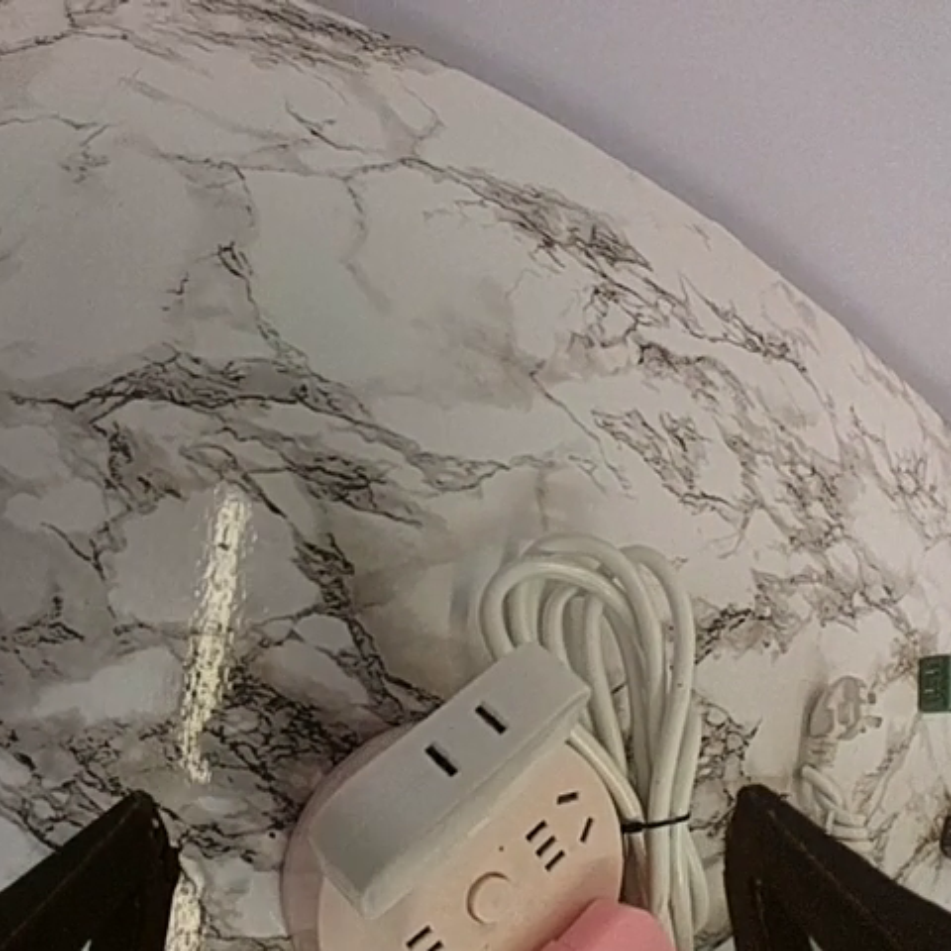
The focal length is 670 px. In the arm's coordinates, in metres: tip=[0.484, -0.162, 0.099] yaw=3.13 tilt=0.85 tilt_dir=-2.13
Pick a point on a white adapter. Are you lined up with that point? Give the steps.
White adapter: pixel (385, 833)
Going straight down, the gripper lands at: (396, 815)
Offset right in the picture: about -0.002 m
Offset up in the picture: about -0.003 m
Picture right, in the arm's axes = (cos(yaw), sin(yaw)) = (cos(3.13), sin(3.13)) = (-1.000, 0.012)
Picture up, in the arm's axes = (-sin(yaw), cos(yaw)) = (-0.012, -1.000)
Move = offset right * picture right + offset up * picture up = -0.002 * (-1.000, 0.012) + (-0.003) * (-0.012, -1.000) = (0.002, 0.003) m
Target = tip + move = (0.484, -0.162) + (0.002, 0.003) = (0.486, -0.159) m
Length of the move = sqrt(0.002^2 + 0.003^2) = 0.004 m
Lined up (within 0.02 m)? 0.004 < 0.02, so yes
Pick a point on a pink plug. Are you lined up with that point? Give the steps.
Pink plug: pixel (611, 926)
Going straight down, the gripper lands at: (396, 815)
Offset right in the picture: about 0.082 m
Offset up in the picture: about -0.053 m
Picture right, in the arm's axes = (cos(yaw), sin(yaw)) = (cos(3.13), sin(3.13)) = (-1.000, 0.012)
Picture up, in the arm's axes = (-sin(yaw), cos(yaw)) = (-0.012, -1.000)
Move = offset right * picture right + offset up * picture up = 0.082 * (-1.000, 0.012) + (-0.053) * (-0.012, -1.000) = (-0.081, 0.054) m
Target = tip + move = (0.484, -0.162) + (-0.081, 0.054) = (0.403, -0.108) m
Length of the move = sqrt((-0.081)^2 + 0.054^2) = 0.097 m
Lined up (within 0.02 m)? 0.097 >= 0.02, so no
